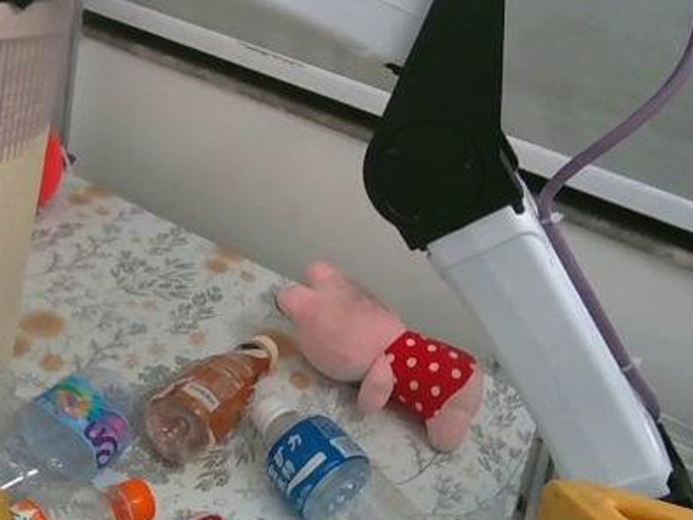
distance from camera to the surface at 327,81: 808 millimeters
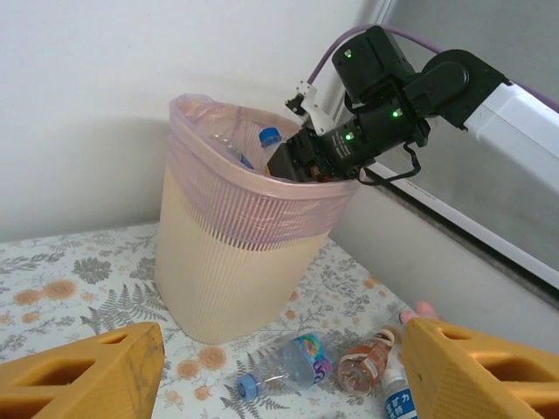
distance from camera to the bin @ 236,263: 438 millimeters
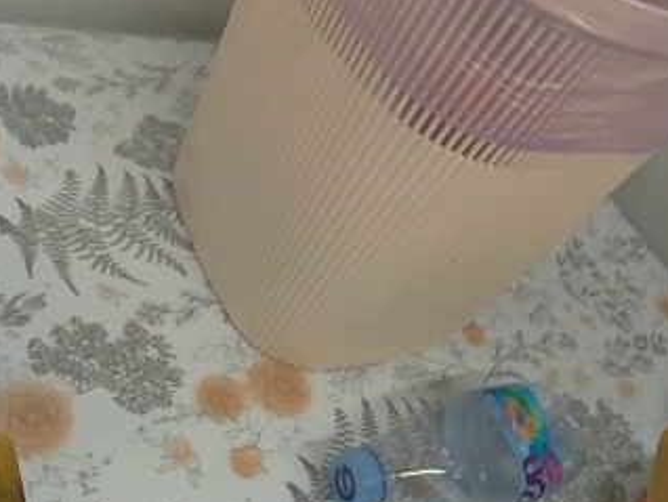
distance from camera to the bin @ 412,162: 394 millimeters
